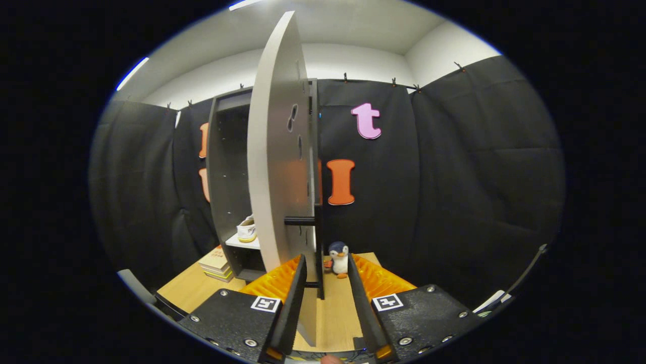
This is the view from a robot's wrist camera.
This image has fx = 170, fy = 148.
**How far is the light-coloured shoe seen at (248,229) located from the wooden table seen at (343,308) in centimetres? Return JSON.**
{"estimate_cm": 48.6}

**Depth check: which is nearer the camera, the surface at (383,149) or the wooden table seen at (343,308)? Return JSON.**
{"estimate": "wooden table seen at (343,308)"}

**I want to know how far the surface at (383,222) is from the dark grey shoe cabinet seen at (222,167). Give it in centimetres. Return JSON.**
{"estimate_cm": 87.0}

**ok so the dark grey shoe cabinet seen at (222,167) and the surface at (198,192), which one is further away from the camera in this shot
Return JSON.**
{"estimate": "surface at (198,192)"}

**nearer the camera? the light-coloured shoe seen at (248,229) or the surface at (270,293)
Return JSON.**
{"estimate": "surface at (270,293)"}

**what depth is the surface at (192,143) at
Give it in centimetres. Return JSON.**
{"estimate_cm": 85.5}

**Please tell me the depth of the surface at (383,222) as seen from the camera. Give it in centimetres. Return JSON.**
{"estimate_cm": 90.6}

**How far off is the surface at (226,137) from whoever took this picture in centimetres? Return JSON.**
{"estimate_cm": 53.2}

